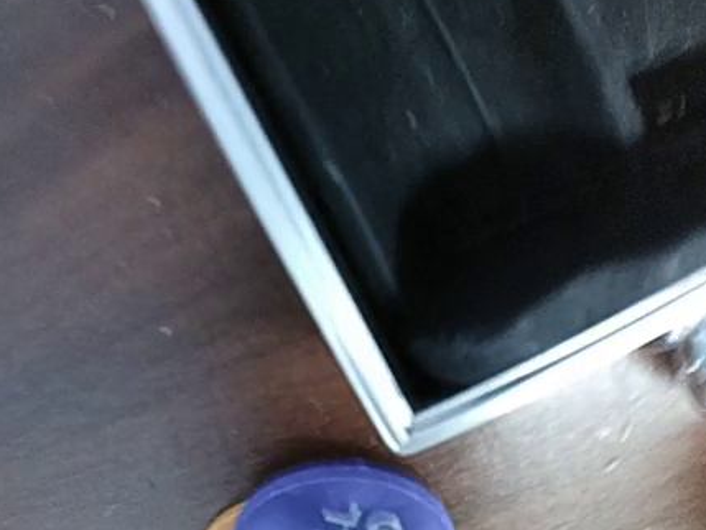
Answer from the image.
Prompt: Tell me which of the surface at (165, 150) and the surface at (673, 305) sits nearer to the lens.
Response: The surface at (673, 305).

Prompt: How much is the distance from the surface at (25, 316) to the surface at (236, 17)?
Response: 7.5 cm.

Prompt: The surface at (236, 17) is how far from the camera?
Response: 6.5 cm.

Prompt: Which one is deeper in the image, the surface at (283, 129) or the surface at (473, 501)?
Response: The surface at (473, 501).

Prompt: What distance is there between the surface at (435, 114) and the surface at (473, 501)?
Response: 7.6 cm.

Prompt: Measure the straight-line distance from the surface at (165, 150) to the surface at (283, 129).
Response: 3.6 cm.

